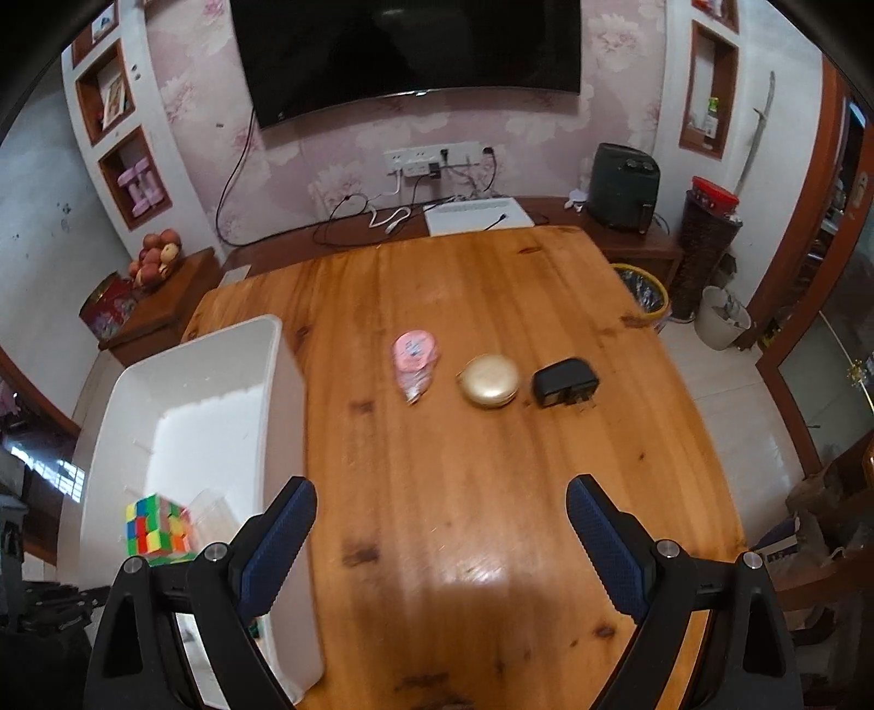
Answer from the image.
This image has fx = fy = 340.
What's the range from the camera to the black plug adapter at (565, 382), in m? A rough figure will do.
roughly 0.29 meters
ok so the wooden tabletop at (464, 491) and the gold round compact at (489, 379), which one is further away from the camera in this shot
the gold round compact
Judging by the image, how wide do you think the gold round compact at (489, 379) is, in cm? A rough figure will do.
roughly 6 centimeters
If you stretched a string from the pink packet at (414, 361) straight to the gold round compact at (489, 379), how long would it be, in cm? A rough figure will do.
roughly 7 centimeters
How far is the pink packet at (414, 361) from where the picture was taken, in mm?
roughly 326 millimeters
